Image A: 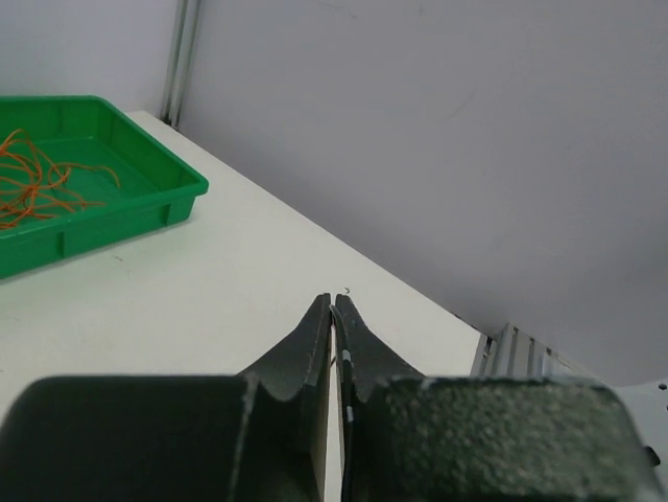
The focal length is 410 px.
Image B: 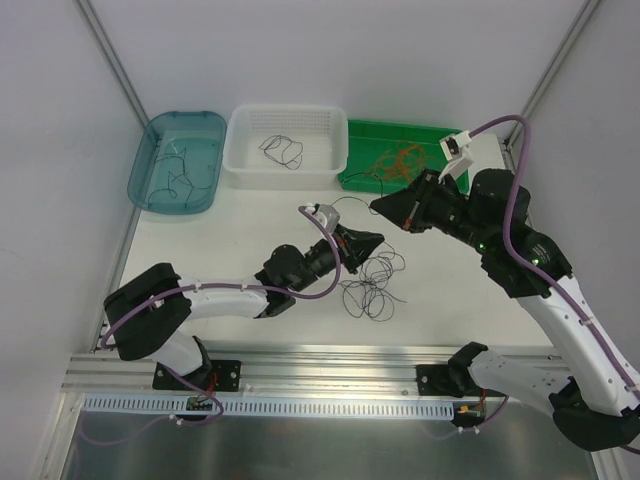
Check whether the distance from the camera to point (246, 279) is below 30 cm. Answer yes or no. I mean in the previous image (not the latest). No.
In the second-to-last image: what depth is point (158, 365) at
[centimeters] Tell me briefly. It's about 37.6 cm away.
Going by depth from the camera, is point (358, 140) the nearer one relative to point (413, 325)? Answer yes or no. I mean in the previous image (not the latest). No.
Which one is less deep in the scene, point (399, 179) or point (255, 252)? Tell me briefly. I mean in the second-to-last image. Point (255, 252) is nearer the lens.
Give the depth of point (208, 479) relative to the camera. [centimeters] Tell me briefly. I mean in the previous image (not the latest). It's about 2.9 cm away.
